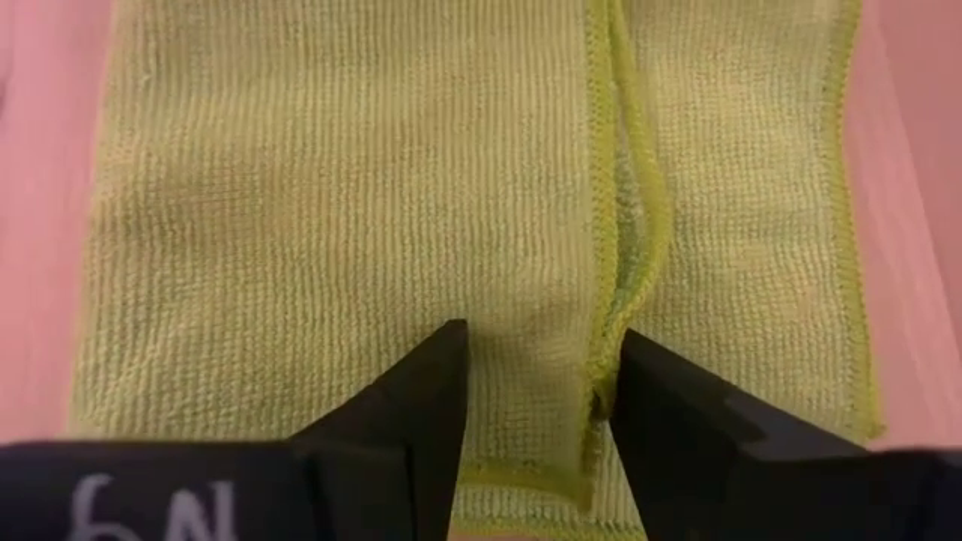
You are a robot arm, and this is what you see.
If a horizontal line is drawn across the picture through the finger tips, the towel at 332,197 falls above it.
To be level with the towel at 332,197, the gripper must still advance 2 cm.
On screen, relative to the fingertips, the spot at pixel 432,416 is lower.
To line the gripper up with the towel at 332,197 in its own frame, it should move 5 cm to the left and 3 cm up.
